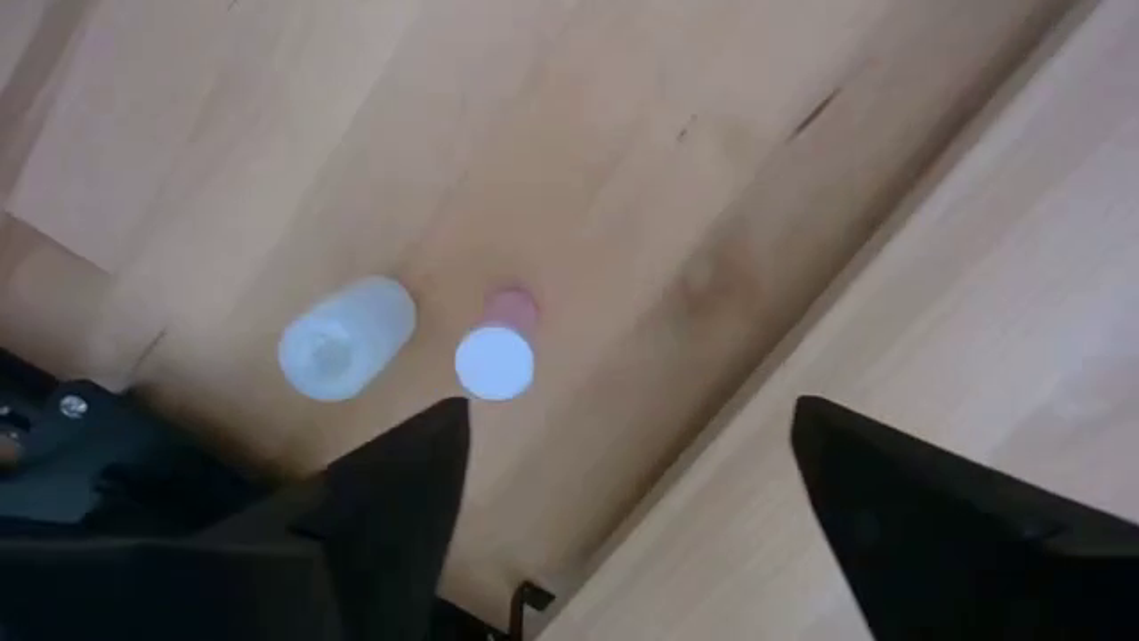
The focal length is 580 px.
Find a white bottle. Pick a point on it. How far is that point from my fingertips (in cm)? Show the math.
Where the fingertips would meet: at (628, 427), depth ≈ 11.0 cm
White bottle: at (342, 340), depth ≈ 19.5 cm
Forward = object depth - fingertip depth = 19.5 - 11.0 = 8.5 cm
Right of the fingertips ≈ -8.9 cm
Down from the fingertips ≈ -1.4 cm
Straight-line distance = √(forward² + right² + down²) = √(8.5² + (-8.9)² + (-1.4)²) = 12.4 cm
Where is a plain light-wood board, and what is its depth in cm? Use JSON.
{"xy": [970, 344], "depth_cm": 21.3}
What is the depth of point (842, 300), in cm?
20.8
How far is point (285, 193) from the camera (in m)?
0.23
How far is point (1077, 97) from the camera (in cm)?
18.7
